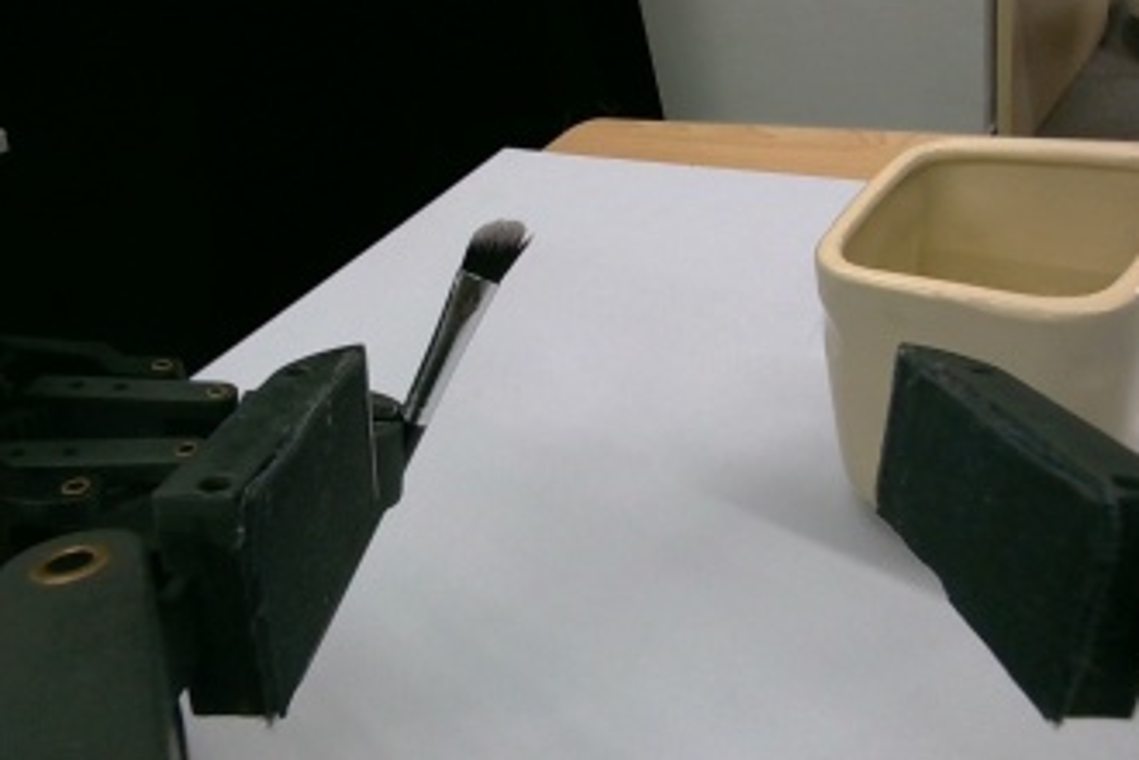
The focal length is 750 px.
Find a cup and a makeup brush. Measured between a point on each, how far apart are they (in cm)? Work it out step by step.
Cup: pixel (1006, 250), depth: about 24.8 cm
Makeup brush: pixel (498, 243), depth: about 16.6 cm
Offset across the image: about 16.2 cm
Depth offset = 24.8 - 16.6 = 8.2 cm
Straight-line distance = sqrt(offset across the image^2 + depth offset^2) = sqrt(16.2^2 + 8.2^2) = 18.2 cm
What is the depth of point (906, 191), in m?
0.241
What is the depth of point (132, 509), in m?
0.153
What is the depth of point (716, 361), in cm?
35.7
